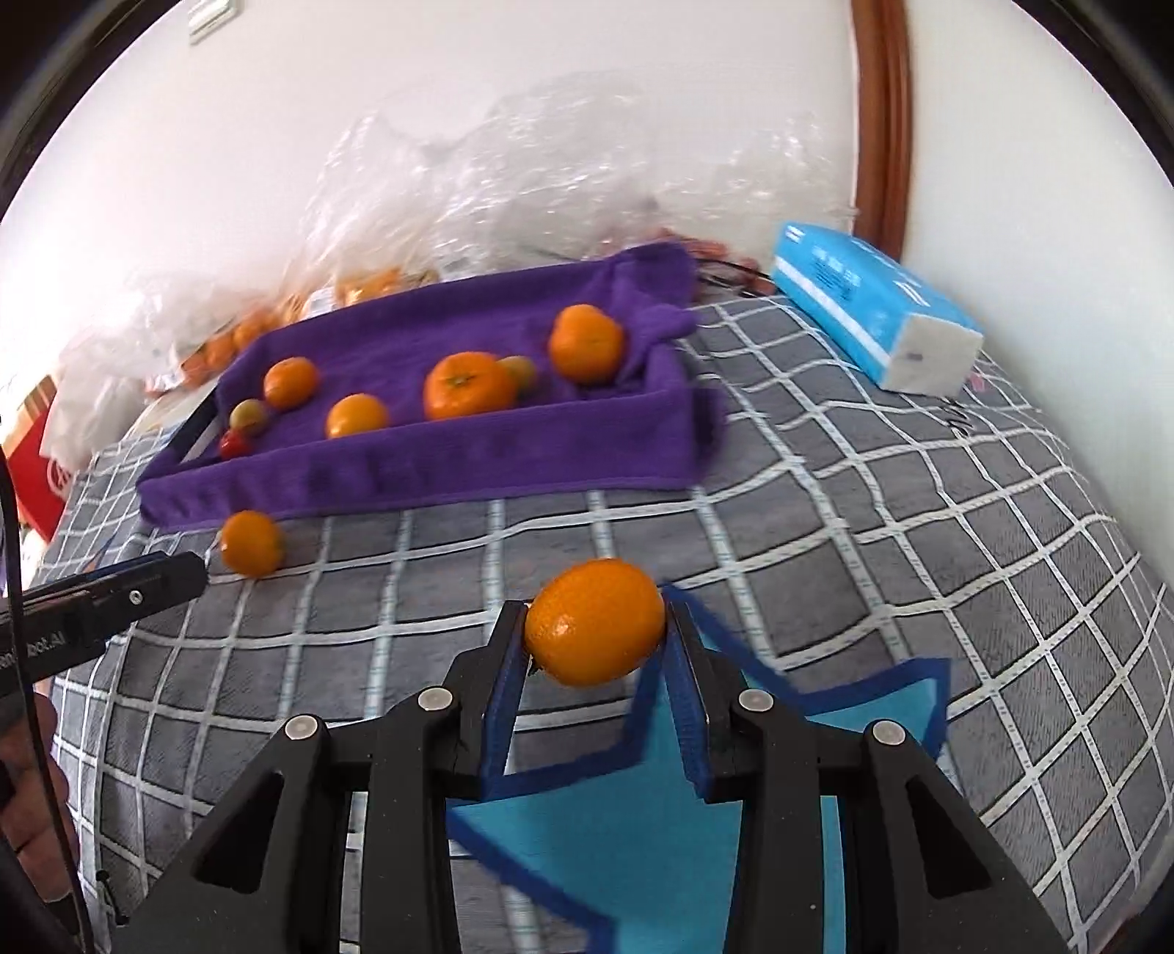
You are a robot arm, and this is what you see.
If you scatter-plot the objects' pixel coordinates on matplotlib's default y-up axes without inverting them, which of the big orange at column 596, row 621 or the blue tissue pack is plotted higher?
A: the blue tissue pack
B: the big orange
-> B
If the blue tissue pack got shoved away from the big orange at column 596, row 621, would it move to the right from the camera's view?
A: yes
B: no
-> A
A gripper starting at the camera moves straight at a fixed speed. Which of the big orange at column 596, row 621 or the blue tissue pack takes more time to reach?
A: the big orange
B: the blue tissue pack
-> B
If the blue tissue pack drifted to the right in the image, would it gain clearance from the small red fruit at column 234, row 445?
A: no
B: yes
-> B
If a sonar at the camera pinged, whose echo would come back last, the big orange at column 596, row 621 or the blue tissue pack?
A: the big orange
B: the blue tissue pack
-> B
